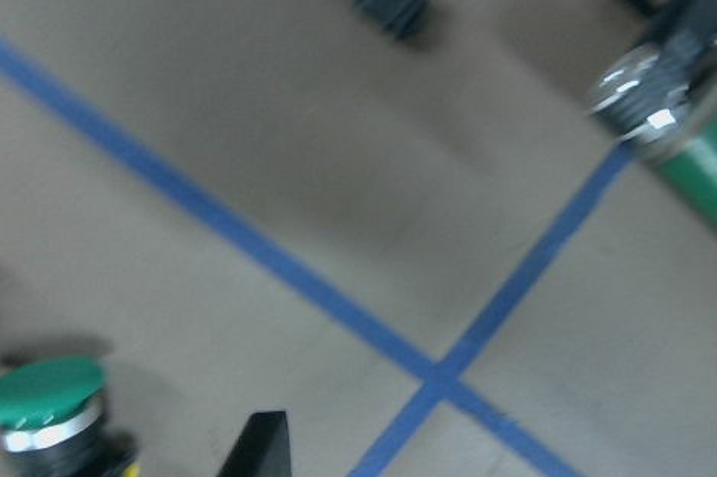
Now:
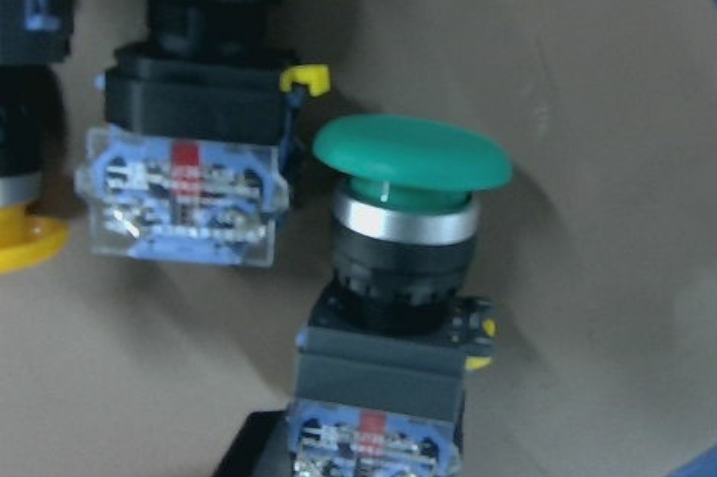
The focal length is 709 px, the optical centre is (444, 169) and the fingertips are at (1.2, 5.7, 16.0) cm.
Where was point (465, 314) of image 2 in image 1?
[113, 466]
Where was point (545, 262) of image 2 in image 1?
[172, 413]
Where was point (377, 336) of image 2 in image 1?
out of view
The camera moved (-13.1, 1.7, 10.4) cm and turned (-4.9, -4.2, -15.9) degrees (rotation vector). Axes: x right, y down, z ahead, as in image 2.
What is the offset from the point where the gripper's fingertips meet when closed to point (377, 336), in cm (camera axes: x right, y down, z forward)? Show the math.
In image 1: out of view, so can't triangulate
Depth by eye ≈ 13.3 cm
Right of the camera = (x − centre x) × depth / focal length = (377 − 444) × 13.3 / 709 = -1.3 cm
Down from the camera = (y − centre y) × depth / focal length = (336 − 169) × 13.3 / 709 = 3.1 cm
From the fingertips = (right, down, depth) − fingertips = (-1.3, 3.1, 13.3) − (1.2, 5.7, 16.0) = (-2.5, -2.6, -2.7) cm
Between the fingers? no
